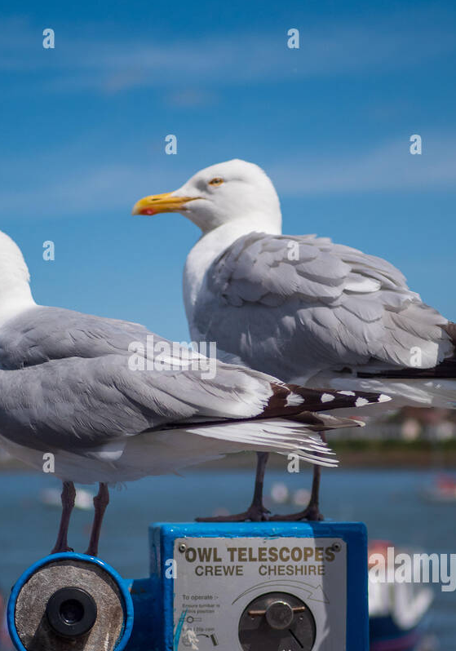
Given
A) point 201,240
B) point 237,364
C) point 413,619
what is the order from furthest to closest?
point 413,619 > point 201,240 > point 237,364

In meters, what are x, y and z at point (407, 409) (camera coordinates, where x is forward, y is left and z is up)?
(3.95, -0.65, -0.30)

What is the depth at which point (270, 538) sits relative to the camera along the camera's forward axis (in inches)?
117

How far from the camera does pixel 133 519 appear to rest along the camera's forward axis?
2984 inches

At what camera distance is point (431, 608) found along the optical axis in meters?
40.4

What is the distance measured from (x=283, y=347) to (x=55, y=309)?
988 mm

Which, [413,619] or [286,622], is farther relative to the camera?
[413,619]

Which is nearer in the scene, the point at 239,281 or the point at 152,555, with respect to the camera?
the point at 152,555

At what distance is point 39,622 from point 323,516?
1.24 metres

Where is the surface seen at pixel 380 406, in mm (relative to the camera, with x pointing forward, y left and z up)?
(3330, -464, -248)

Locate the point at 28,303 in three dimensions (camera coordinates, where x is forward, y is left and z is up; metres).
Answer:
(3.33, 0.61, 0.07)

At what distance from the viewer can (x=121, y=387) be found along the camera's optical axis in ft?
10.2

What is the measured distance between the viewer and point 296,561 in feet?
9.79

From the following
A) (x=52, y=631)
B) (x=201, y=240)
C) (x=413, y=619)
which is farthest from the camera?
(x=413, y=619)

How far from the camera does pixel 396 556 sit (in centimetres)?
367

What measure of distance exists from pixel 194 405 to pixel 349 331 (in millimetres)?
962

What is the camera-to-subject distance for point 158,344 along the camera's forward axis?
3.30m

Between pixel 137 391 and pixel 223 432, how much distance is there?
0.89ft

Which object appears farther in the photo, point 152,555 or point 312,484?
point 312,484

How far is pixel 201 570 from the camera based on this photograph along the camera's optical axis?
2.96m

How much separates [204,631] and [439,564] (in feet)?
4.34

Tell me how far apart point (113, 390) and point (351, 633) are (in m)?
0.96

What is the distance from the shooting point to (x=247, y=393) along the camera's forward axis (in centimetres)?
316
